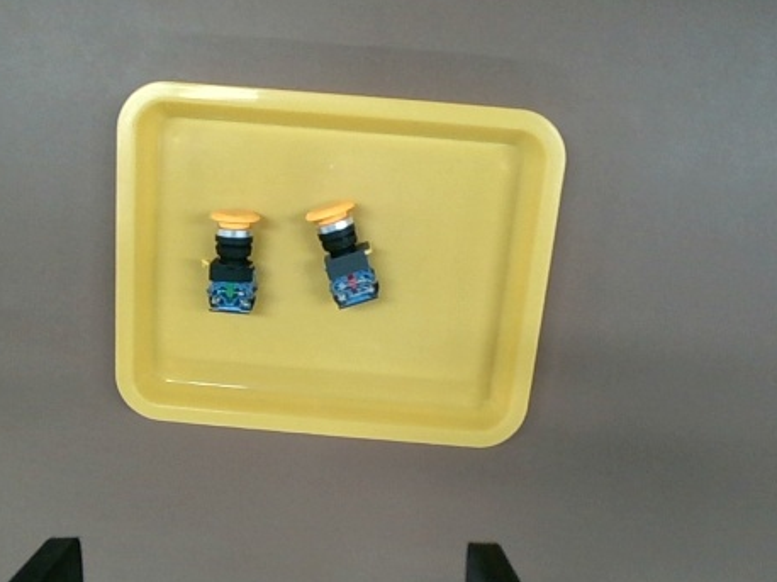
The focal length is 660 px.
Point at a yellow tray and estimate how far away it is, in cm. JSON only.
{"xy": [338, 106], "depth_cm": 47.8}
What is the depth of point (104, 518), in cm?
59.1
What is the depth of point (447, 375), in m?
0.550
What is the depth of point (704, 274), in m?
0.520
